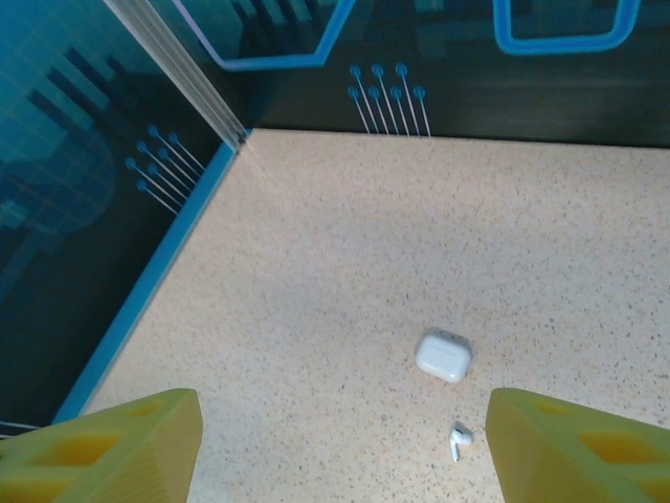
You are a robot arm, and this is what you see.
Relative to the jaws, the side-to-side position of the shut white case near x=444, y=355 is 0.119 m to the right.
From where the picture was taken, the shut white case near x=444, y=355 is about 0.462 m away.
